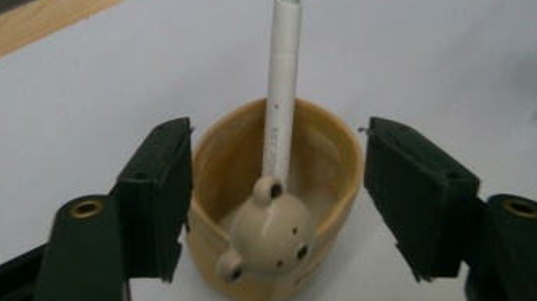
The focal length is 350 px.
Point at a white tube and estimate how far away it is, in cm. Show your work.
Pixel: (282, 66)
Opposite edges: (267, 86), (293, 88)
Size in pixels = √((293 − 267)² + (88 − 86)²) = 26 px
True size ≈ 1.0 cm
Distance = focal length × true size / size in pixels = 350 × 1.0 / 26 = 13.5 cm
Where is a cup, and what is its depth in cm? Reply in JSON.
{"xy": [326, 164], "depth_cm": 16.9}
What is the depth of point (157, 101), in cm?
26.5
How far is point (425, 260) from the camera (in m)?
0.07
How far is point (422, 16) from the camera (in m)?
0.32
